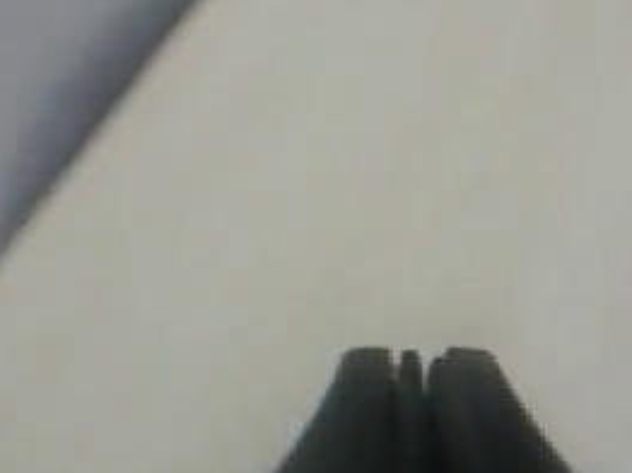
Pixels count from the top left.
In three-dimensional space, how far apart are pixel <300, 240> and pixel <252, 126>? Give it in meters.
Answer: Straight line: 0.067 meters.
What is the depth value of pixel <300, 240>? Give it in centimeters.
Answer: Its depth is about 44.5 centimeters.
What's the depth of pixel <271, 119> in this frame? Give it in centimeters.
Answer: 49.0 centimeters or so.
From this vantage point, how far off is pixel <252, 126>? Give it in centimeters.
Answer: Roughly 49.0 centimeters from the viewpoint.
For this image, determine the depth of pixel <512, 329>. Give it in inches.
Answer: About 15.6 inches.
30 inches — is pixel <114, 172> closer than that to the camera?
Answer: Yes.
